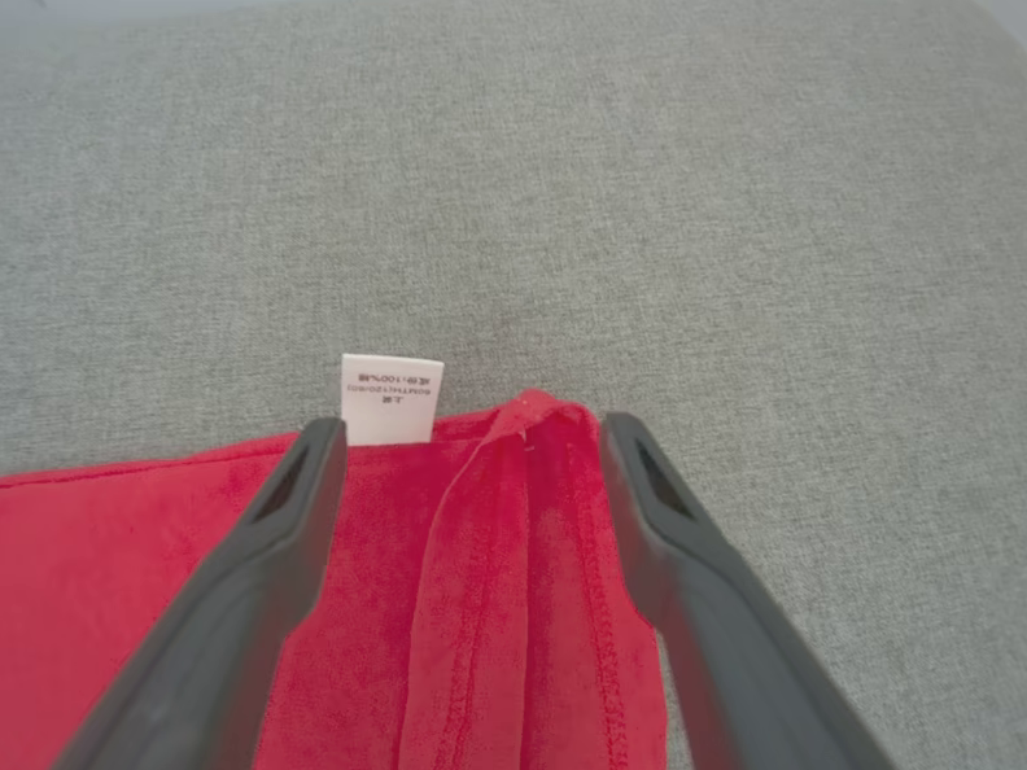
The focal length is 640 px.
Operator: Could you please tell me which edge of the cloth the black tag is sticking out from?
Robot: The tag is actually white; it sticks out from the top edge.
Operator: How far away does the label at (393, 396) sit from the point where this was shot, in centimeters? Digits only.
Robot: 17.2
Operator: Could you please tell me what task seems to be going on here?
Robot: Handling or folding a cloth
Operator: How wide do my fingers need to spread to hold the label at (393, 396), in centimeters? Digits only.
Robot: 2.6
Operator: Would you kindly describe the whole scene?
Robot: A red cloth with stitched edges and a fold near its corner lies on a grey, fabric-textured surface. A small white tag with dark printed text sticks out from its top edge. Two dark gripper fingers reach in from the bottom of the view, one on each side of the fold.
